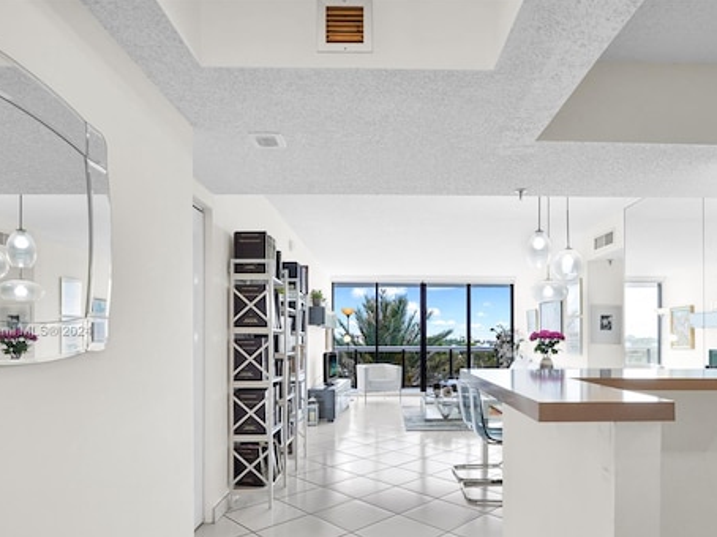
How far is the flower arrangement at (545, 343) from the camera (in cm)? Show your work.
Edges: (528, 338), (565, 338)
True size ≈ 23.3 cm
Size in the image = 565 − 528 = 37 px
Focal length ≈ 490 px
Depth = focal length × true size / size in the image = 490 × 23.3 / 37 = 308.6 cm
